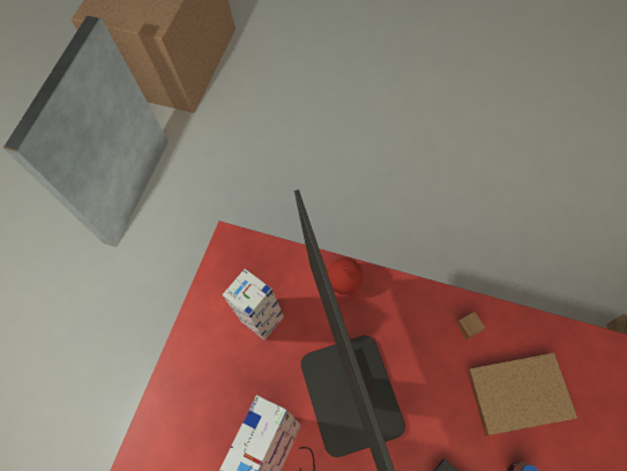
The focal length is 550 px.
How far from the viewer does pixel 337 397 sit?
1.145 meters

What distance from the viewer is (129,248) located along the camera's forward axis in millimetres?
2353

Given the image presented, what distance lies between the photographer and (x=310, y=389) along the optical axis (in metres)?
1.155

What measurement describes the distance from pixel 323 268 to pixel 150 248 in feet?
5.601

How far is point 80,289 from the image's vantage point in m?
2.292

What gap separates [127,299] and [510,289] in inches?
60.67

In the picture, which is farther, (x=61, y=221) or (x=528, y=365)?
(x=61, y=221)

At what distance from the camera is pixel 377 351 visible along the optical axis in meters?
1.178

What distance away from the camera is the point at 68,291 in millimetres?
2291

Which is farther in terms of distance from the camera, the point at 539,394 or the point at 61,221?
the point at 61,221

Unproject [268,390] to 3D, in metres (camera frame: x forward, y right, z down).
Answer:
(1.170, -0.096, 0.331)

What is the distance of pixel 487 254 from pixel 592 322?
0.459 m

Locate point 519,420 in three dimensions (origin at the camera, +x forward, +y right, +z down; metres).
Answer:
(1.082, 0.405, 0.365)

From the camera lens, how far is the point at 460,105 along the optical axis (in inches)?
99.80

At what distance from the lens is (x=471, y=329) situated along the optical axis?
1154 millimetres

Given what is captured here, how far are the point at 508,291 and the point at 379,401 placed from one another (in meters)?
1.208

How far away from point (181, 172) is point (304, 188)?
0.565 meters

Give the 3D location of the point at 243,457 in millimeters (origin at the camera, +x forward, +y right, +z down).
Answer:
(867, -111, 351)

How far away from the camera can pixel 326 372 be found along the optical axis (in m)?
1.168

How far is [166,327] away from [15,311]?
0.650 meters
